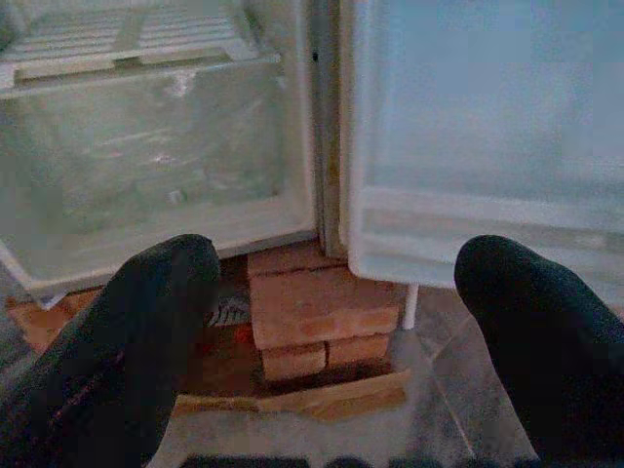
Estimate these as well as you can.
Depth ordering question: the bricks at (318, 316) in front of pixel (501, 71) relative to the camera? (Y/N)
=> N
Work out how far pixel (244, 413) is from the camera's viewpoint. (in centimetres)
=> Looks like 63.3 centimetres.
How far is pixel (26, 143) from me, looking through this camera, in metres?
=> Depth: 0.518 metres.
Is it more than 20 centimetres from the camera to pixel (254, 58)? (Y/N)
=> Y
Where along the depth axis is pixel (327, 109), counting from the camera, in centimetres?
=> It's roughly 41.0 centimetres from the lens.
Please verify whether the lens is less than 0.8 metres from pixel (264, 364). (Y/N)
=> Y
